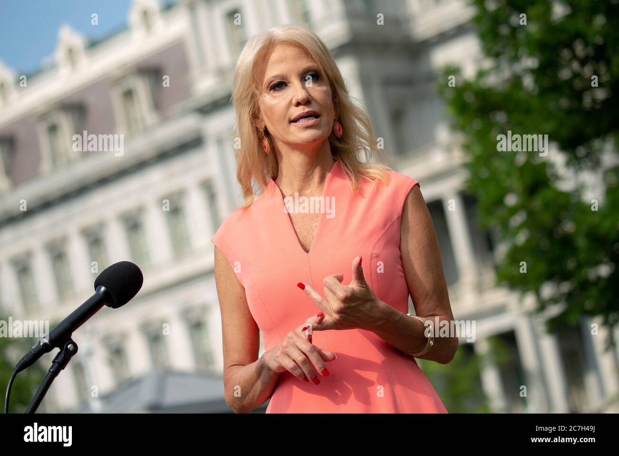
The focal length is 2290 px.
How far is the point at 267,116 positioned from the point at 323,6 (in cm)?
6350

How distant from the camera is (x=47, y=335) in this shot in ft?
17.7

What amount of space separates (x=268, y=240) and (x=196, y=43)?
70.4m

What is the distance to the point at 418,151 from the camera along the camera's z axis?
69.0 metres

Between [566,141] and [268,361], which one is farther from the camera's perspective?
[566,141]

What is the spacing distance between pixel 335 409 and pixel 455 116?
2500cm

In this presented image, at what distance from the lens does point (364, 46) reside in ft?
230

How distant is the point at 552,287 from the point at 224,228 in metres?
25.3

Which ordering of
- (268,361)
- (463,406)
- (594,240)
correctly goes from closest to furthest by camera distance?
(268,361) → (594,240) → (463,406)

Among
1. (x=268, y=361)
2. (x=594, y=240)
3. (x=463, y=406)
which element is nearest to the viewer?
(x=268, y=361)

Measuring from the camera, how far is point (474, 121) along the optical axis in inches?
1189

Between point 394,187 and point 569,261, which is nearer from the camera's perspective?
point 394,187

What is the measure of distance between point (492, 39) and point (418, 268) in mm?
23979

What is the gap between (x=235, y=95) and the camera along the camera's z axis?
6.32 metres

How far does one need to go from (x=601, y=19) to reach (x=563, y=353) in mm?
40351

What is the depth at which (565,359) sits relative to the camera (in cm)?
6681

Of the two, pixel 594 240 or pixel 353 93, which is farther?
pixel 353 93

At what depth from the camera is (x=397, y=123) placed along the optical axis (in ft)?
241

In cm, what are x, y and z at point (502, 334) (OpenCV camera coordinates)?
(586, 323, 6969)

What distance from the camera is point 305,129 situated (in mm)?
5965

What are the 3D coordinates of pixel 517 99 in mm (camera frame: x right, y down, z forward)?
(2617, -1606, 28750)

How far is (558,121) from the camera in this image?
28031 mm

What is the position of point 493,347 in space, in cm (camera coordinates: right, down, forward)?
(478, 312, 5966)
